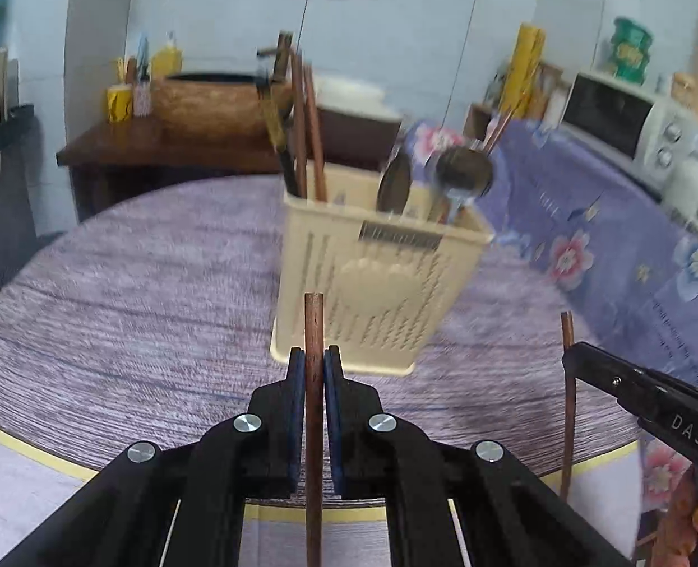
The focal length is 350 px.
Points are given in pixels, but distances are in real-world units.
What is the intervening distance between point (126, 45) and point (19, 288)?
3.280 ft

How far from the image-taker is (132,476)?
0.054m

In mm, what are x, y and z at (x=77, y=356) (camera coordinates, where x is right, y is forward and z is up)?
(-234, 227, -67)

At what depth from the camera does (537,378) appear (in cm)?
33.9

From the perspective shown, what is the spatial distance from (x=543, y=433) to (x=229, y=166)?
0.731 metres

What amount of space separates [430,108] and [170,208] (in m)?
1.064

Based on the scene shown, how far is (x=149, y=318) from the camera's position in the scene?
0.938 feet

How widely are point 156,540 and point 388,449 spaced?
0.185ft

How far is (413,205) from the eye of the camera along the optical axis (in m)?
0.273

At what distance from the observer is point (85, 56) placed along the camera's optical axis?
1.769 ft

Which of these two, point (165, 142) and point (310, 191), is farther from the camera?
point (165, 142)

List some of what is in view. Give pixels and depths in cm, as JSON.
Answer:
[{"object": "holder", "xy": [370, 286], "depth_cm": 23.8}, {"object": "table", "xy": [146, 286], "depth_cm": 31.6}]

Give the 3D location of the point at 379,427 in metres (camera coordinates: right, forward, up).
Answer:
(0.008, 0.078, -0.034)

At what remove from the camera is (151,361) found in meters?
0.252

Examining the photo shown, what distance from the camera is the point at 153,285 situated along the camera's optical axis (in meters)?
0.319

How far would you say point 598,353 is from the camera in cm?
15.1

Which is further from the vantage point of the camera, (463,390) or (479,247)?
(463,390)

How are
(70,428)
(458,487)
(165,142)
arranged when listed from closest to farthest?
(458,487), (70,428), (165,142)
